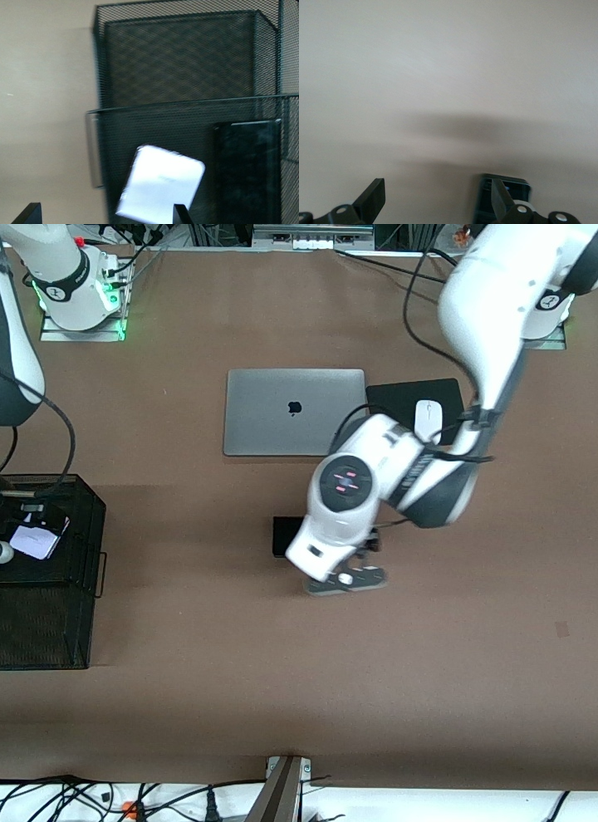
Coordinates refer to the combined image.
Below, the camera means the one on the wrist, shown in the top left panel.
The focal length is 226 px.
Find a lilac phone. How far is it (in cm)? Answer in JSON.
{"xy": [160, 187], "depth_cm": 24.6}
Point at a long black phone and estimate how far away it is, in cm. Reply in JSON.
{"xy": [247, 185], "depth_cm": 24.8}
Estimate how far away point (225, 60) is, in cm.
36.5
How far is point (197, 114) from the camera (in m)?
0.251
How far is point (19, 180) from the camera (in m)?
0.399
